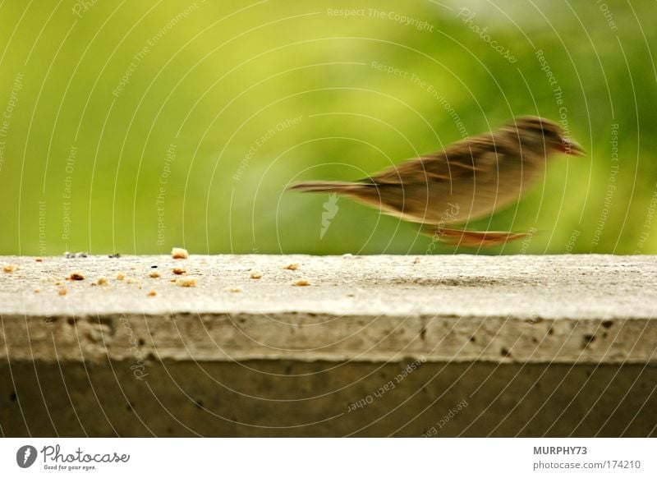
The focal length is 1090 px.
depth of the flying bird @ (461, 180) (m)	0.547
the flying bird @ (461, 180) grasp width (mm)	51
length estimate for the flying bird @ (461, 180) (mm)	148
